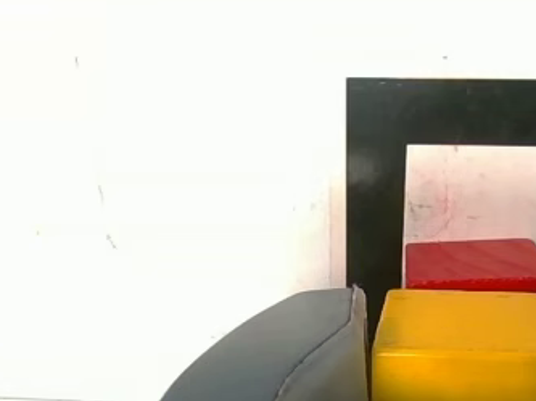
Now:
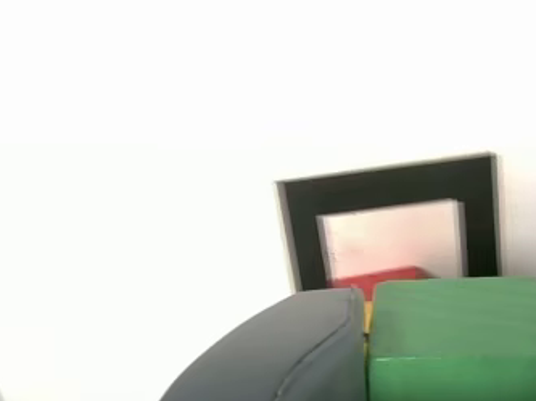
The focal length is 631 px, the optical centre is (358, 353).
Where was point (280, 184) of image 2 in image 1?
[355, 84]
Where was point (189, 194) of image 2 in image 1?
[211, 79]
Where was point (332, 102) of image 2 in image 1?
out of view
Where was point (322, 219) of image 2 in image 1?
[410, 153]
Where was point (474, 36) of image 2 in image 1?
out of view
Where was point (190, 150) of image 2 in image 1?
[224, 8]
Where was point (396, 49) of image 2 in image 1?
out of view
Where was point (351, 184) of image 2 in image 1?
[462, 101]
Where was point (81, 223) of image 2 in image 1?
[37, 100]
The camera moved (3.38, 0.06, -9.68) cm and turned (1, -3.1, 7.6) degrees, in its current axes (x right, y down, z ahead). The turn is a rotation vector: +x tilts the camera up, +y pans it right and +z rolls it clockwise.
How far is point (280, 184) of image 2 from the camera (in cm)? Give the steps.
Same point in image 1: (355, 84)
Lens distortion: small
Without the rotation = (355, 84) rotated by (-1, 3.1, -7.6) degrees = (354, 97)
Parallax in y = 97 - 184 = -87 px
Pixels from centre = 97 - 353 = -256 px
Depth = (focal length · move down - pixels from centre · move ahead) / parallax = (631 · 0.06 - (-256) · (-9.68)) / (-87) = (37.86 - 2478.08) / (-87) = -2440.22 / (-87) = 28.0 cm
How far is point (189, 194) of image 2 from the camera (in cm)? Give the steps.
Same point in image 1: (211, 79)
Lens distortion: small
Without the rotation = (211, 79) rotated by (-1, 3.1, -7.6) degrees = (214, 114)
Parallax in y = 114 - 194 = -80 px
Pixels from centre = 114 - 353 = -239 px
Depth = (focal length · move down - pixels from centre · move ahead) / parallax = (631 · 0.06 - (-239) · (-9.68)) / (-80) = (37.86 - 2313.52) / (-80) = -2275.66 / (-80) = 28.4 cm
